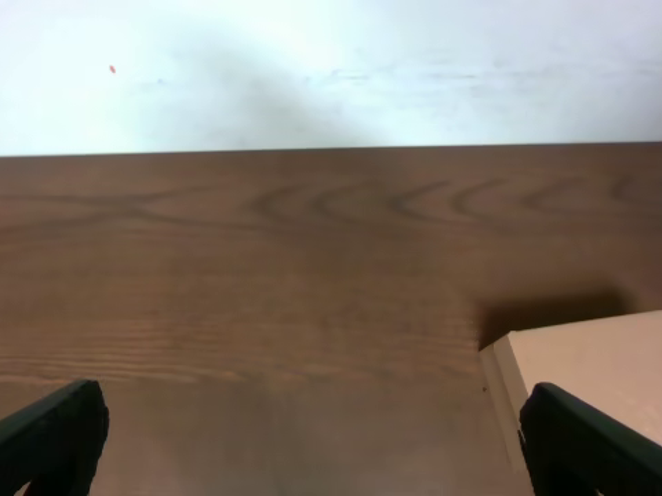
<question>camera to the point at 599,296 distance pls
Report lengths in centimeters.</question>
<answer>about 61.3 cm</answer>
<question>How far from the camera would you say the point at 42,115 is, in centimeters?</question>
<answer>about 62.5 cm</answer>
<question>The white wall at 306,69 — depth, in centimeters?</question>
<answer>about 57.3 cm</answer>
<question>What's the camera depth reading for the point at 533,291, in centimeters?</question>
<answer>about 61.6 cm</answer>
